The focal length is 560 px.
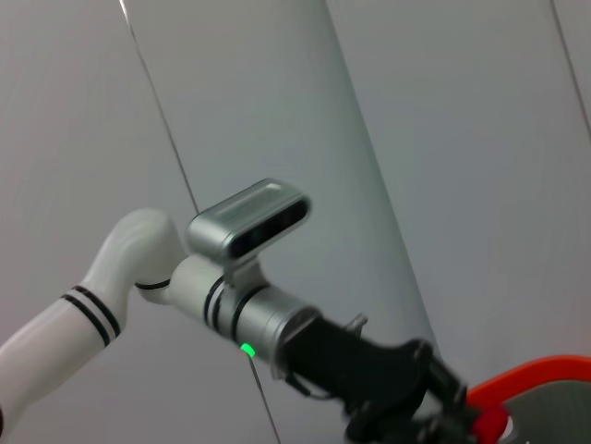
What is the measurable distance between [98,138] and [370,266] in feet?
1.448

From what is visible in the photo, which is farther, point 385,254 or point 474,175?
point 385,254

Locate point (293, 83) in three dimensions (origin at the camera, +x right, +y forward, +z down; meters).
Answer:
(-0.012, 0.827, -0.210)

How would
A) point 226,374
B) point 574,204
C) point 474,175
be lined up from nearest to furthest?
point 574,204 < point 474,175 < point 226,374

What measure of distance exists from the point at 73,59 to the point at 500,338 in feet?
2.253

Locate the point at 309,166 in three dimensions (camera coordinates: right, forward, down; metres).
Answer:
(0.013, 0.843, -0.090)

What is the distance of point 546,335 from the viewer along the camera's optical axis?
0.680m

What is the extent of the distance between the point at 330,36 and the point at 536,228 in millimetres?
410

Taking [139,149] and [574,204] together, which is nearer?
[574,204]

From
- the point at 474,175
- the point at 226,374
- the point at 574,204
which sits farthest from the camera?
the point at 226,374

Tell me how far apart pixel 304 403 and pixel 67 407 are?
1.110 feet

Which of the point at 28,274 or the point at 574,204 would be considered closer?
the point at 574,204

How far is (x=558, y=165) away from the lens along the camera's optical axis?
60.2cm

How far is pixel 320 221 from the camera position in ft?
2.795

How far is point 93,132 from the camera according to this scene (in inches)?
30.52

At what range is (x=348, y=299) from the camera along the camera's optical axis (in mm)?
869

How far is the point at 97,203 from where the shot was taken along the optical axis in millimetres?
782

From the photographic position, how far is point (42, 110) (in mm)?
760

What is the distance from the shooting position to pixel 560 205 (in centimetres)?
60.7

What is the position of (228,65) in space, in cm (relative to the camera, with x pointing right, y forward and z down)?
(-10.4, 80.6, -23.0)

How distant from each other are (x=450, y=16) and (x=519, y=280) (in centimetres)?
32.8

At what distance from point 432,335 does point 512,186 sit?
13.13 inches

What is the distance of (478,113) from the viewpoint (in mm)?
666
